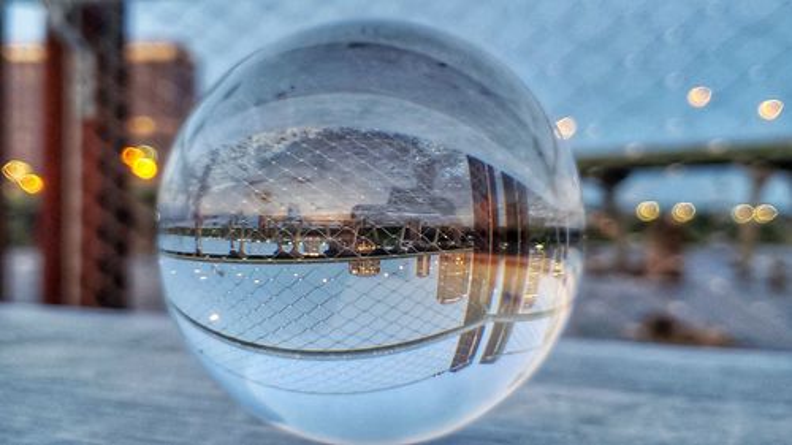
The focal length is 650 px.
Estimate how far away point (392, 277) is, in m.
0.118
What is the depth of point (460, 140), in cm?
12.4
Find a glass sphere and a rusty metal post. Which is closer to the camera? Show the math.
Glass sphere: at (371, 233), depth ≈ 11.7 cm
Rusty metal post: at (54, 170), depth ≈ 56.3 cm
Depths: 11.7 < 56.3
Answer: glass sphere
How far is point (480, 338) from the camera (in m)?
0.127
